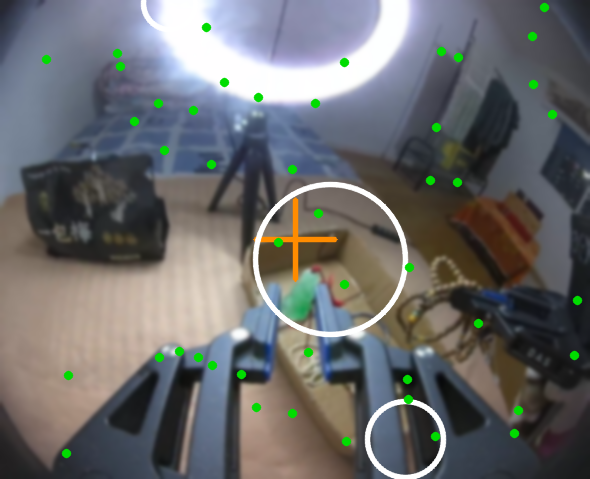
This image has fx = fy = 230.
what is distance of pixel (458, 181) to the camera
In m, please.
Approximately 2.444 m.

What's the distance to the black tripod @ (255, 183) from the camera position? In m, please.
Approximately 0.281 m.

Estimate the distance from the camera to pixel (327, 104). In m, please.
Approximately 1.512 m.

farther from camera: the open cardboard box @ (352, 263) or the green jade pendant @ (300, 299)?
The open cardboard box.

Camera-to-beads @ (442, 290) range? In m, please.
Approximately 0.151 m.

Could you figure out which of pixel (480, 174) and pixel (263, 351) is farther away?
Pixel (480, 174).

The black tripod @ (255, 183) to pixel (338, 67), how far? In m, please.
Approximately 0.175 m.

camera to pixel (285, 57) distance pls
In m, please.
Approximately 0.188 m.

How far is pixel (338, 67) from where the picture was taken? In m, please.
Approximately 0.195 m.

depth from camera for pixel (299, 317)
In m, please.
Approximately 0.114 m.

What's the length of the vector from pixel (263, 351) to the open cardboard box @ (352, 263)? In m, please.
Approximately 0.285 m.

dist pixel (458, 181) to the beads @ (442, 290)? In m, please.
Approximately 3.195 m.

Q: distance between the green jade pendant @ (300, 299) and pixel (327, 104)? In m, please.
Approximately 1.741 m.

